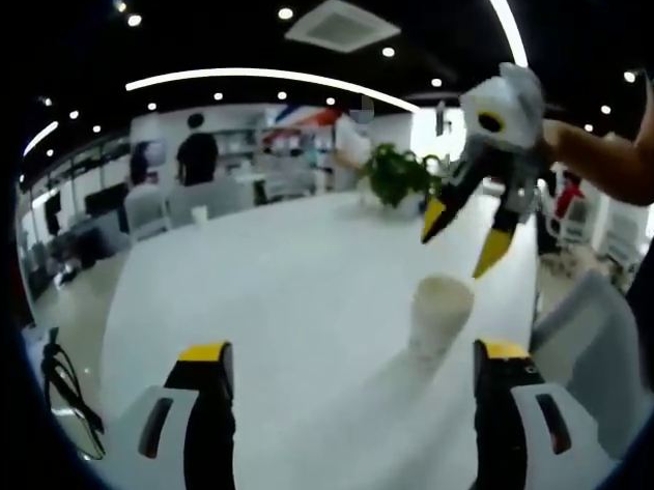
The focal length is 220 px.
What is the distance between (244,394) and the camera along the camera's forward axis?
0.720 ft

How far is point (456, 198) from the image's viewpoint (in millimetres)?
194

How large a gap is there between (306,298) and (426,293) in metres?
0.239

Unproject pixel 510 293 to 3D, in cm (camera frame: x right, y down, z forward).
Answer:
(40.7, 10.8, 35.9)

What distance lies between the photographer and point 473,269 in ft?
1.543

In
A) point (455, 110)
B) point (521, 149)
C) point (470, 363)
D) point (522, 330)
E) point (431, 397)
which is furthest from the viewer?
point (455, 110)

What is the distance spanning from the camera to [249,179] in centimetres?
271.5

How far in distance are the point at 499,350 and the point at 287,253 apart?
1.837ft

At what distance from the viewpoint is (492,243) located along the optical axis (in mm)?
157

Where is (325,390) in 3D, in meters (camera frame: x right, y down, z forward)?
(-0.005, 0.178, 0.231)

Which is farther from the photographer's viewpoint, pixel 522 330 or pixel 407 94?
pixel 407 94

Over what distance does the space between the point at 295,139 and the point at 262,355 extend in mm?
5835

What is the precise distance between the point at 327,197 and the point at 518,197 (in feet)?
4.010

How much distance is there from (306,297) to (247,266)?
0.207 m

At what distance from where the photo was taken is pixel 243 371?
254 millimetres

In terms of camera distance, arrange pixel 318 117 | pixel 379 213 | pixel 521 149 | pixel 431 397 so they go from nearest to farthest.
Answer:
pixel 521 149
pixel 431 397
pixel 379 213
pixel 318 117

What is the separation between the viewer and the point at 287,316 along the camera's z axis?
1.198ft

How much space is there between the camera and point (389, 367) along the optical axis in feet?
0.838

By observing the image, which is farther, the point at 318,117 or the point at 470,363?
the point at 318,117

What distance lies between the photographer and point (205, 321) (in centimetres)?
34.4

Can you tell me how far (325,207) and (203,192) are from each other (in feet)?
2.441

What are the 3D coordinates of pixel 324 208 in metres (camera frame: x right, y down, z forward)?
(-0.011, -0.174, 1.053)

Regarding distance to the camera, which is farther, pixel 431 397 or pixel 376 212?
pixel 376 212
